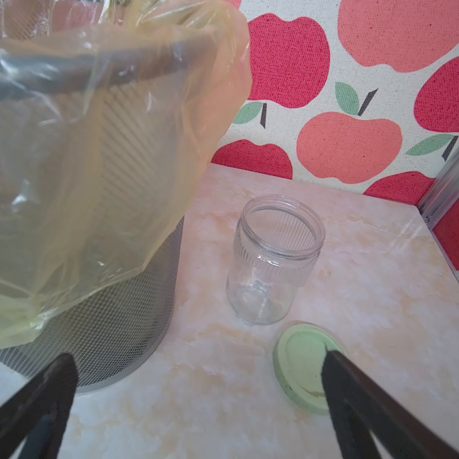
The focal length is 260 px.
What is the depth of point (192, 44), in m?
0.097
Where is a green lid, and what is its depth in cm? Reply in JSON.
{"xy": [305, 343], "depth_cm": 28.9}
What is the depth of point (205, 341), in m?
0.289
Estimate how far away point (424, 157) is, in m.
0.499
